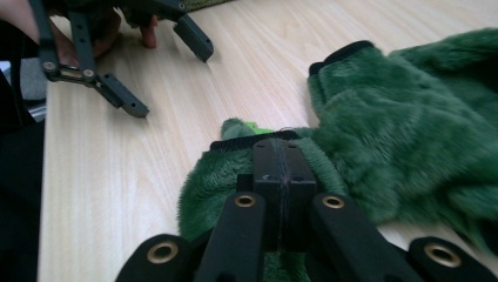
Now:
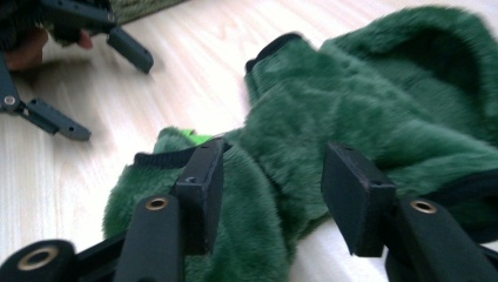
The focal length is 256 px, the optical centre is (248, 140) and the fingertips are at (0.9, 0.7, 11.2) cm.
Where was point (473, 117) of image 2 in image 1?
out of view
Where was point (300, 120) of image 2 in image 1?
[379, 123]
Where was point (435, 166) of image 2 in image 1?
out of view
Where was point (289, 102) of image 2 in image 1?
[366, 106]
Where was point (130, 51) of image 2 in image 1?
[193, 38]
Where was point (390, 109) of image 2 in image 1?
[474, 127]
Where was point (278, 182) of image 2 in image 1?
[352, 181]
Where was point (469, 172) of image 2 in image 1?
out of view
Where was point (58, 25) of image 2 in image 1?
[134, 9]
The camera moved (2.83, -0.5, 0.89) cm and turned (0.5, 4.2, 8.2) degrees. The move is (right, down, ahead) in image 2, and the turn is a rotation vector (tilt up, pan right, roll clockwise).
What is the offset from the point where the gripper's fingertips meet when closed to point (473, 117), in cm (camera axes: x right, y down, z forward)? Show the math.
Match in image 1: out of view, so can't triangulate
Depth ≈ 16.6 cm
Right of the camera ≈ 14.7 cm
Down from the camera ≈ -1.6 cm
From the fingertips = (right, down, depth) - fingertips = (14.7, -1.6, 16.6) - (0.9, 0.7, 11.2) = (13.8, -2.3, 5.4) cm
Between the fingers? no
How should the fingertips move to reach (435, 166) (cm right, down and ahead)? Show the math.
Match in image 1: out of view, so can't triangulate
Depth ≈ 11.3 cm
Right of the camera = (x - centre x) * depth / focal length = (435 - 248) * 11.3 / 256 = 8.3 cm
Down from the camera = (y - centre y) * depth / focal length = (166 - 140) * 11.3 / 256 = 1.1 cm
From the fingertips = (right, down, depth) - fingertips = (8.3, 1.1, 11.3) - (0.9, 0.7, 11.2) = (7.4, 0.4, 0.1) cm
Between the fingers? no
